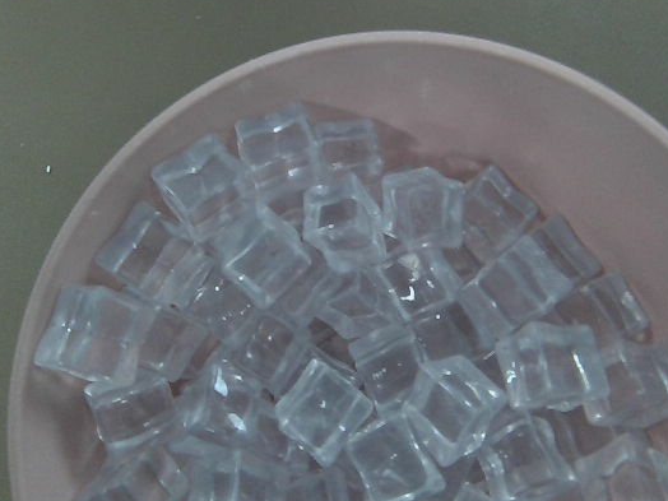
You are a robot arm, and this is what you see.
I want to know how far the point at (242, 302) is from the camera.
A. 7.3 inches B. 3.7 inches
A. 7.3 inches
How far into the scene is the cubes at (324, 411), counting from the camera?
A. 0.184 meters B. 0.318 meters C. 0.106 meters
A. 0.184 meters
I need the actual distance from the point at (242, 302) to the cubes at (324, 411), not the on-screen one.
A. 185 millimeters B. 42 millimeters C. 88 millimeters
B. 42 millimeters
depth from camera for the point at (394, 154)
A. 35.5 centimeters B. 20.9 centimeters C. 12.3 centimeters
B. 20.9 centimeters
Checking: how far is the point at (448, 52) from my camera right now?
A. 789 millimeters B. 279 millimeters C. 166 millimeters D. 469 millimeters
C. 166 millimeters
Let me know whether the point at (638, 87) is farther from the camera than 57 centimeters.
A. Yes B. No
B. No
